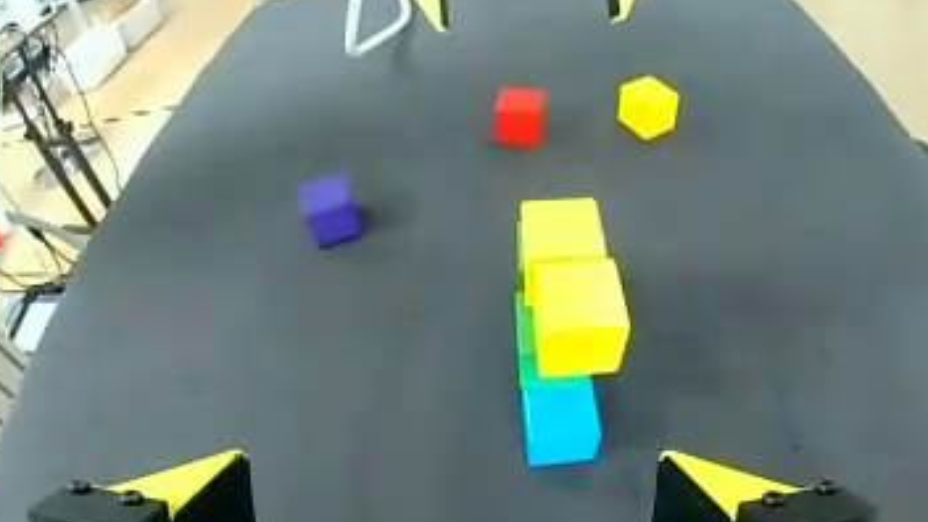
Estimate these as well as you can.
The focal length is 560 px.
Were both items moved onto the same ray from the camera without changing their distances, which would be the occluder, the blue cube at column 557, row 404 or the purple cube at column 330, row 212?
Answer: the blue cube
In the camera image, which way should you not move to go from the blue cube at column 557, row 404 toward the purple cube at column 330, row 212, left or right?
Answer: right
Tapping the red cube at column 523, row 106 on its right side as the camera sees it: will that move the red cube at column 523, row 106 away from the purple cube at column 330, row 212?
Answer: no
